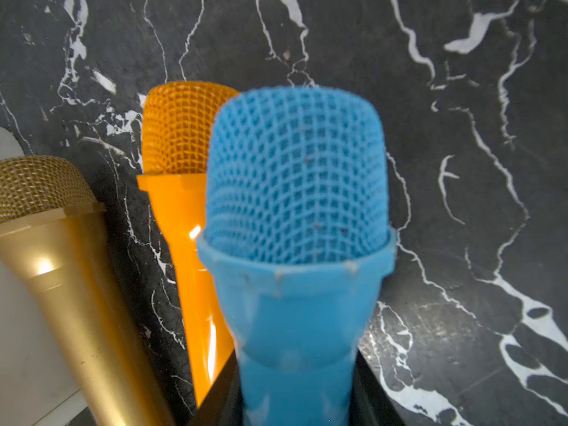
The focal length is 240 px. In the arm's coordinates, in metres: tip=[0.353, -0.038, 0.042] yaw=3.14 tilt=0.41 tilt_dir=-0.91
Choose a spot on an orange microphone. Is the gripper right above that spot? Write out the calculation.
Orange microphone: at (183, 105)
Where the gripper would land: (323, 311)
Gap right in the picture ≈ -0.048 m
Gap up in the picture ≈ 0.090 m
Picture right, in the arm's axes = (cos(yaw), sin(yaw)) = (cos(3.14), sin(3.14)) = (-1.000, 0.002)
Picture up, in the arm's axes = (-sin(yaw), cos(yaw)) = (-0.002, -1.000)
Move = gap right × picture right + gap up × picture up = -0.048 × (-1.000, 0.002) + 0.090 × (-0.002, -1.000) = (0.048, -0.090) m
Goal = tip + move = (0.353, -0.038) + (0.048, -0.090) = (0.401, -0.128) m
Distance to move = √(0.048² + (-0.090)²) = 0.102 m
Lined up (within 0.02 m)? 0.102 ≥ 0.02, so no
